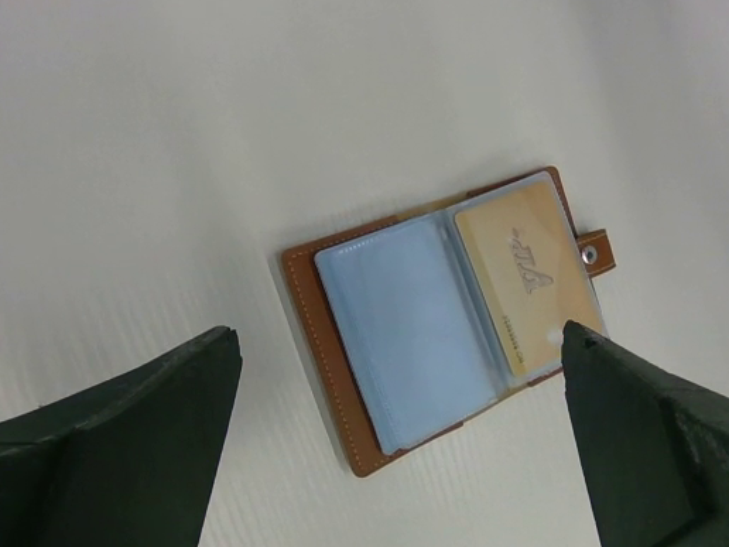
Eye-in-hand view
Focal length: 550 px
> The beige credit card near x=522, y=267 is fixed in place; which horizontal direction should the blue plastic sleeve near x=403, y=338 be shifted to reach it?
right
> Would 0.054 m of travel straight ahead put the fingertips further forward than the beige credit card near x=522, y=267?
No
